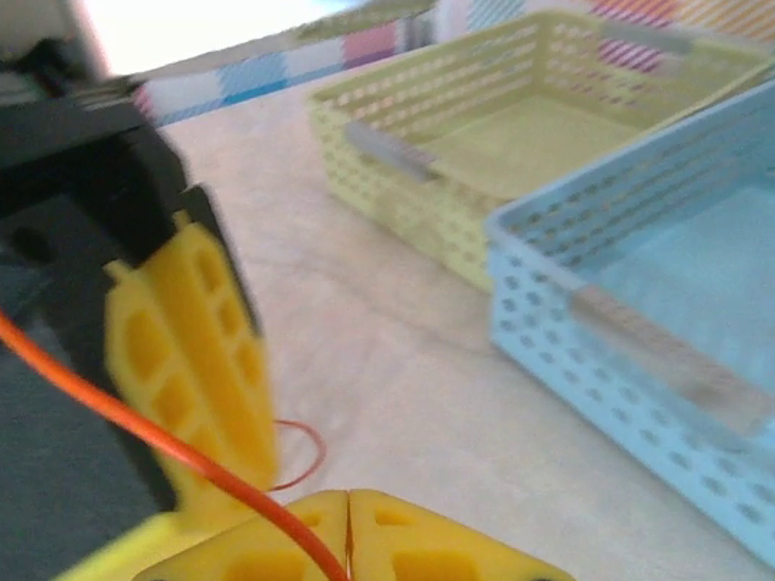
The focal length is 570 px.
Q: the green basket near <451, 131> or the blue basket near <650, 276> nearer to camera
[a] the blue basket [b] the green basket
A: [a] the blue basket
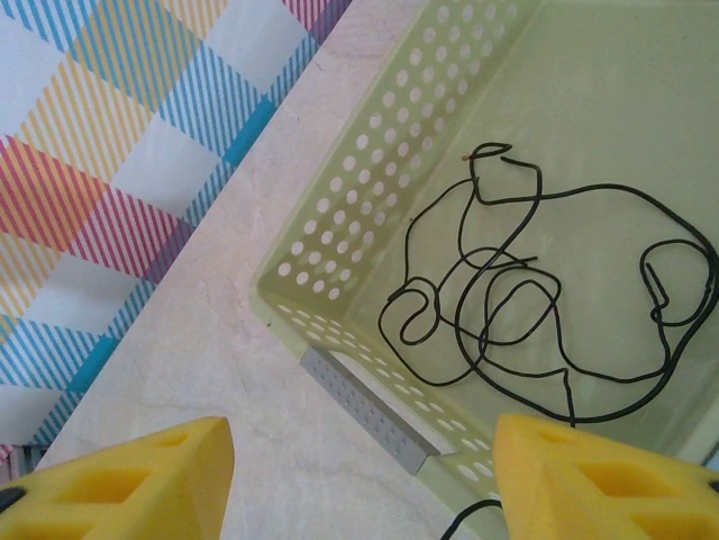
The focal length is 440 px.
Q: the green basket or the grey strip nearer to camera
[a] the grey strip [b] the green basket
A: [a] the grey strip
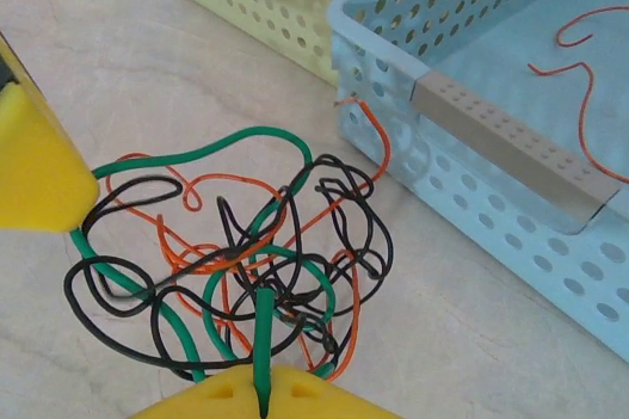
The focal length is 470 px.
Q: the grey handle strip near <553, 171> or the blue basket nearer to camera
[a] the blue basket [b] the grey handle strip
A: [b] the grey handle strip
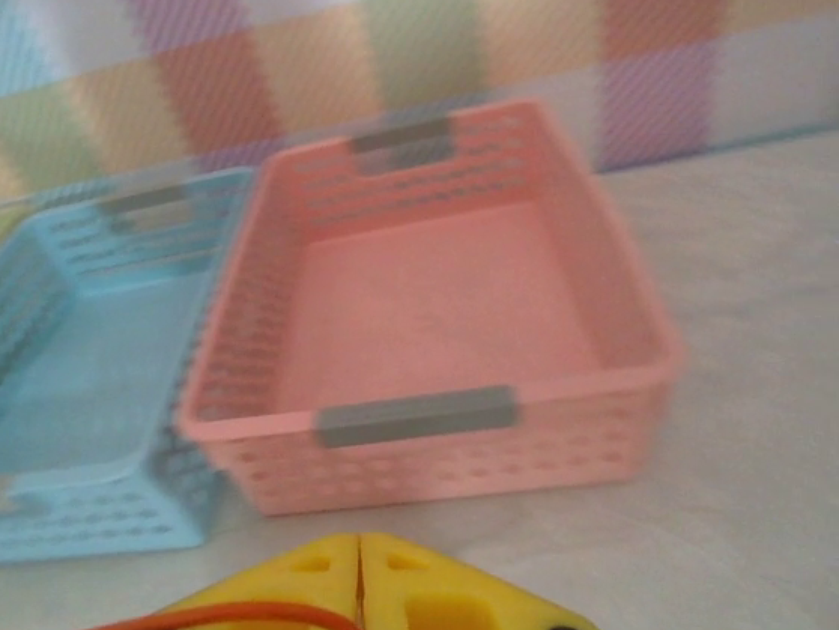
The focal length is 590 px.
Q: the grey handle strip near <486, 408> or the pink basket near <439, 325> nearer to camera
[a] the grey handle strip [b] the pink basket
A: [a] the grey handle strip
